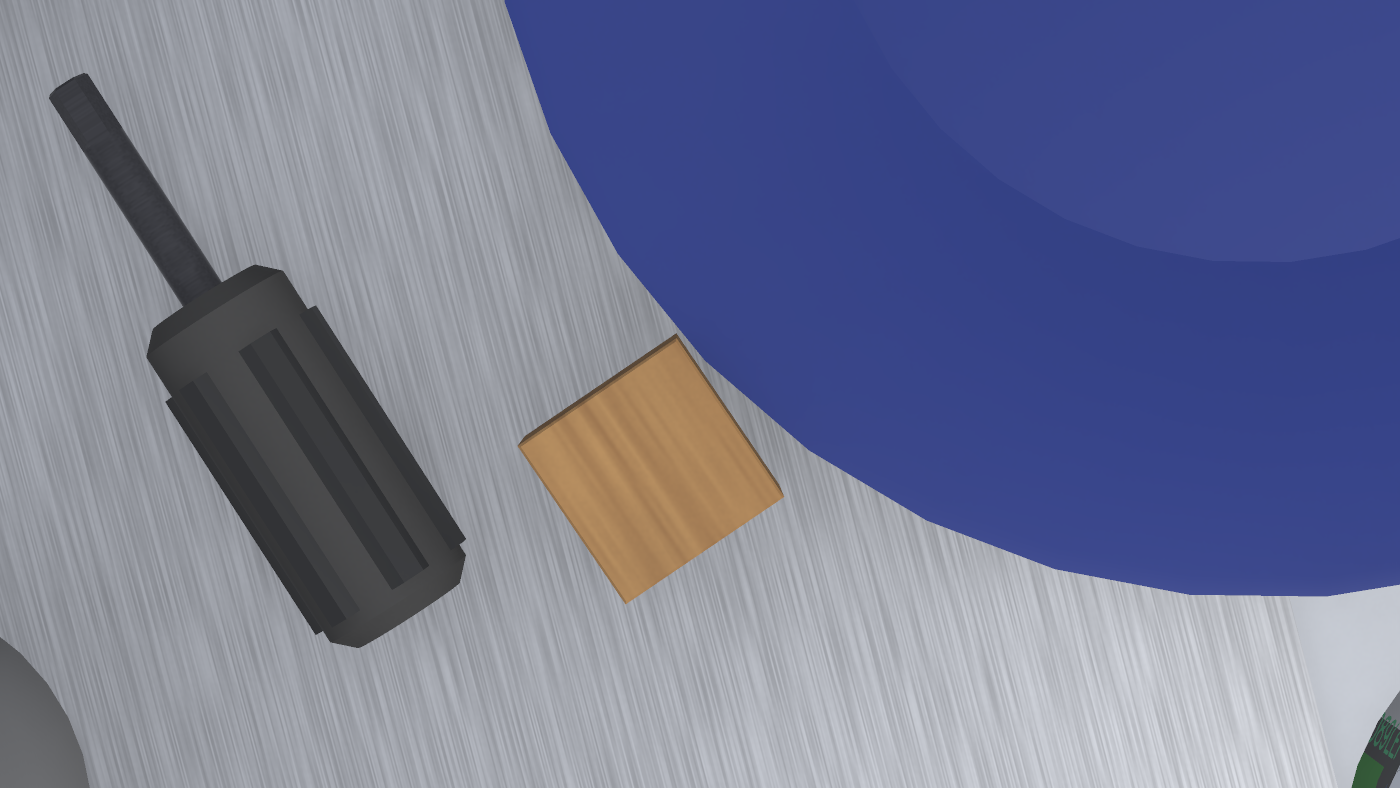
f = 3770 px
The scene depth at the block located at 650,468 is 21.7 in.
From where the picture was taken, the screwdriver located at 281,416 is about 21.8 in away.
Seen from the camera, the surface at 830,342 lies at a depth of 22.2 in.
The distance between the lens and the surface at 269,562 is 22.3 in.
The scene depth at the surface at 304,542 is 21.8 in.
Taking depth into account, the screwdriver located at 281,416 and the block located at 650,468 are 2.2 in apart.
